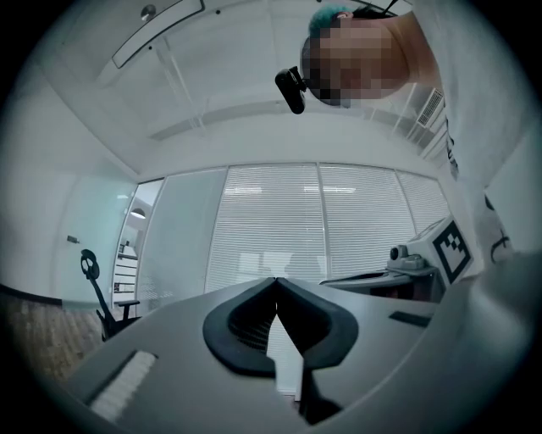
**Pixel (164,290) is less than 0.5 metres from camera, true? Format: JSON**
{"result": false}

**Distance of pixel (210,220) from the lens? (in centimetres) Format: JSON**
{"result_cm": 126.8}

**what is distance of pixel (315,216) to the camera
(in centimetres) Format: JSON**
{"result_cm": 115.8}

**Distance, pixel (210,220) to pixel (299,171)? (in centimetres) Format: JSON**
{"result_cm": 109.4}

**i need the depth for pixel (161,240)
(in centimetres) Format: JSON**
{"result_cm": 125.2}

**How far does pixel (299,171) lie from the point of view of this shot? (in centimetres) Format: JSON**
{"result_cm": 134.6}

